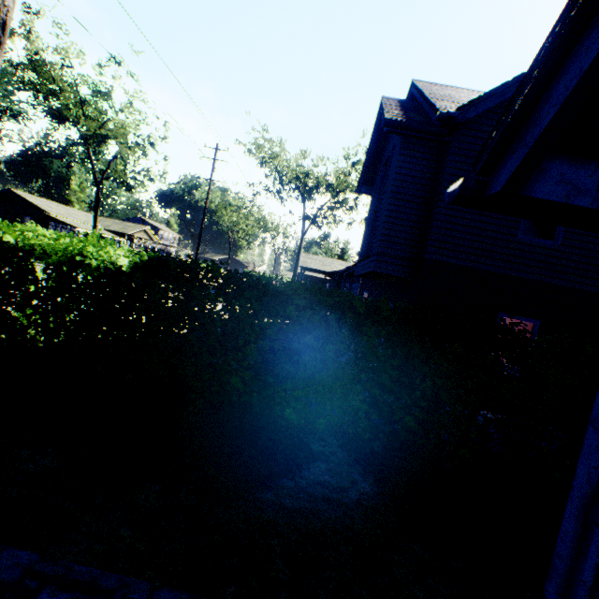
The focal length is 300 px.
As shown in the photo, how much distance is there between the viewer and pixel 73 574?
6.70 ft

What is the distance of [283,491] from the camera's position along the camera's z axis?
3262 mm

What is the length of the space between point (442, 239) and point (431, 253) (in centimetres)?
43

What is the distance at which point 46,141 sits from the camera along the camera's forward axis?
242 ft

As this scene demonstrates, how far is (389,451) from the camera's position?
4.62 metres

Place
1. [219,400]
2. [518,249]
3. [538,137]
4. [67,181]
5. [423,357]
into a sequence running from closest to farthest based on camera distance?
[538,137], [423,357], [219,400], [518,249], [67,181]

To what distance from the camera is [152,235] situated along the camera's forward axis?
58.5 metres

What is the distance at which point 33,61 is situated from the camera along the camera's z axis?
27516 mm

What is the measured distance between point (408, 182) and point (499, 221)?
2.46m

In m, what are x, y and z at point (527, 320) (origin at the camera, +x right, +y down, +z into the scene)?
(5.76, 0.53, 7.57)

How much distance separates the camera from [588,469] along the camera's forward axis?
1.42m

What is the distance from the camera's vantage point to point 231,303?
4621mm

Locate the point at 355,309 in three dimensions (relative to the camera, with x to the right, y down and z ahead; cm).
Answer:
(82, 14, 441)

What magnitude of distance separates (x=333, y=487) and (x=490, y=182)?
11.3ft

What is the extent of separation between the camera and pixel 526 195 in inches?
67.7

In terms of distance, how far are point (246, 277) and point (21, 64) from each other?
38866 mm

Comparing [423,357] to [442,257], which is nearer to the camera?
[423,357]

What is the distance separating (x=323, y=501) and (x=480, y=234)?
718cm

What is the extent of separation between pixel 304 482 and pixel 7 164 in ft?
318

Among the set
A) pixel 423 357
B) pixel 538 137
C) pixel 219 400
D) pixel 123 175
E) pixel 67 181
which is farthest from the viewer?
pixel 67 181

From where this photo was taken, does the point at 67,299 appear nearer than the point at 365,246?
Yes

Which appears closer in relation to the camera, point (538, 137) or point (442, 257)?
point (538, 137)

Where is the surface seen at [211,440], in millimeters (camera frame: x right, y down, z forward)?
(-1140, 1815, 3859)
